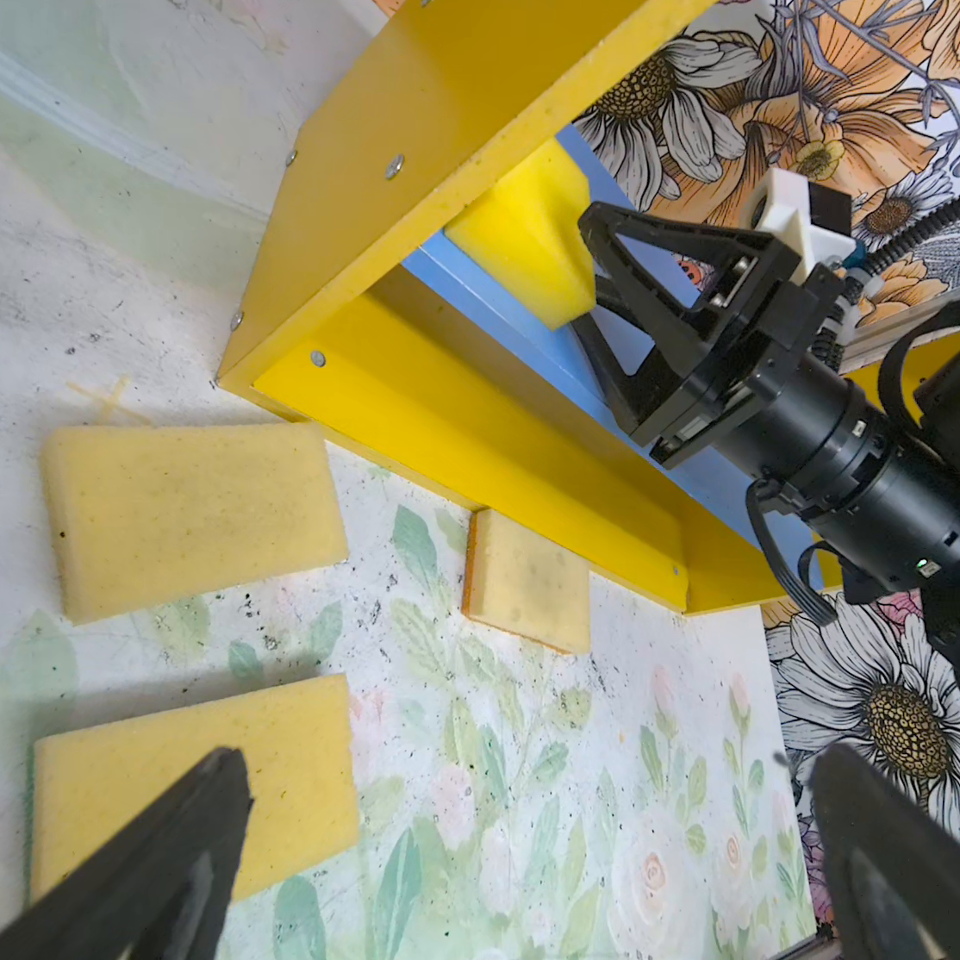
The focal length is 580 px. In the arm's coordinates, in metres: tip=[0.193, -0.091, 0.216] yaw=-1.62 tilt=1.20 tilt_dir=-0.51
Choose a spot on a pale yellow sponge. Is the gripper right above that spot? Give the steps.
Pale yellow sponge: pixel (183, 512)
Where the gripper would land: (109, 802)
Error right in the picture ≈ -0.004 m
Error up in the picture ≈ 0.100 m
Picture right, in the arm's axes = (cos(yaw), sin(yaw)) = (cos(-1.62), sin(-1.62)) = (-0.049, -0.999)
Picture up, in the arm's axes = (-sin(yaw), cos(yaw)) = (0.999, -0.049)
Move = error right * picture right + error up * picture up = -0.004 * (-0.049, -0.999) + 0.100 * (0.999, -0.049) = (0.100, -0.001) m
Target = tip + move = (0.193, -0.091) + (0.100, -0.001) = (0.293, -0.092) m
Length of the move = sqrt(0.100^2 + (-0.001)^2) = 0.100 m
Lined up (within 0.02 m)? 0.100 >= 0.02, so no
